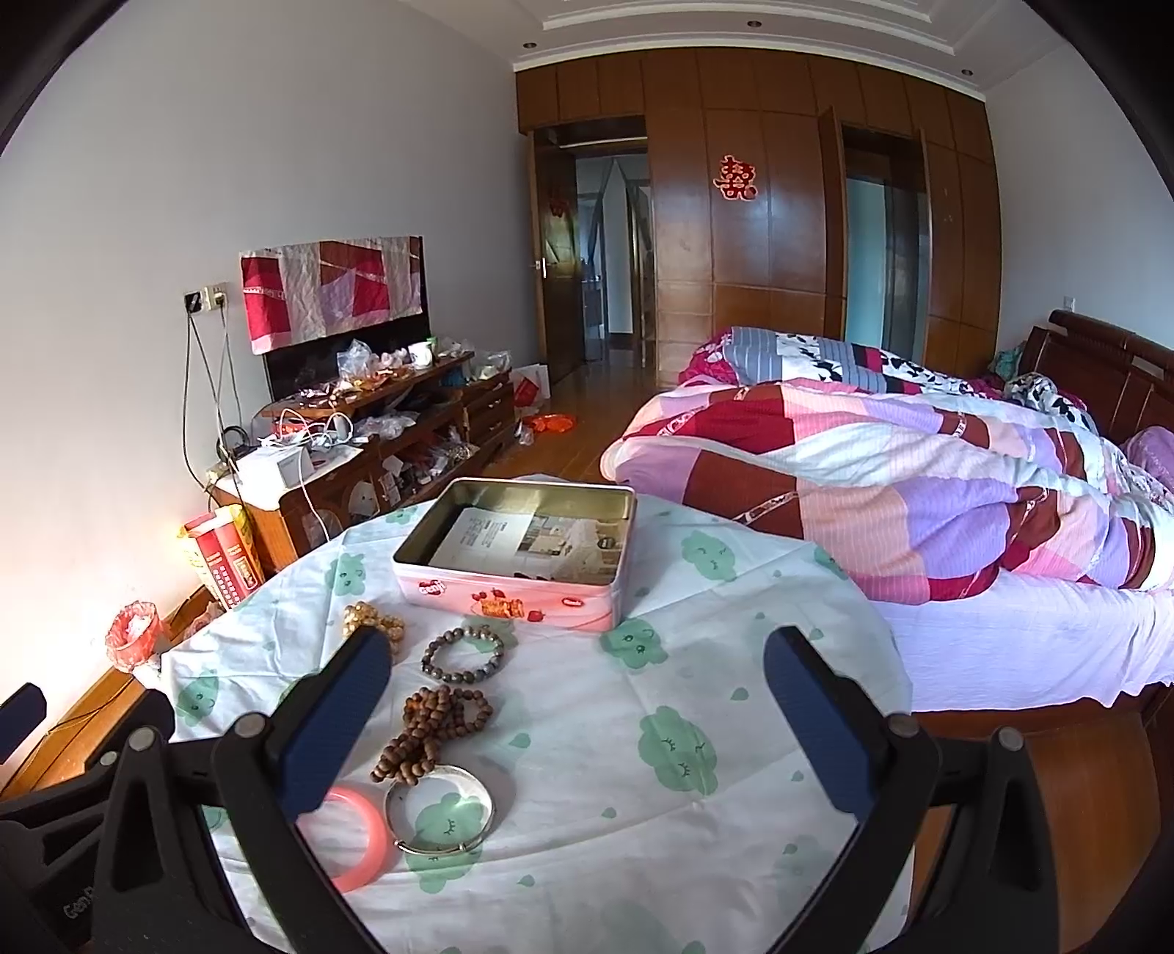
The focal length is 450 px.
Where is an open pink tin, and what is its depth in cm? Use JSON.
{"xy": [513, 558], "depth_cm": 43.3}
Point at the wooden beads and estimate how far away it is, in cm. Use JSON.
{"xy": [429, 726], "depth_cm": 25.1}
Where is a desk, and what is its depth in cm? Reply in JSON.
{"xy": [734, 660], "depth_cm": 30.3}
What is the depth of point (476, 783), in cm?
23.0
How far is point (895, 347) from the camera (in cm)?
276.4
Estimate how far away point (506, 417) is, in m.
2.243
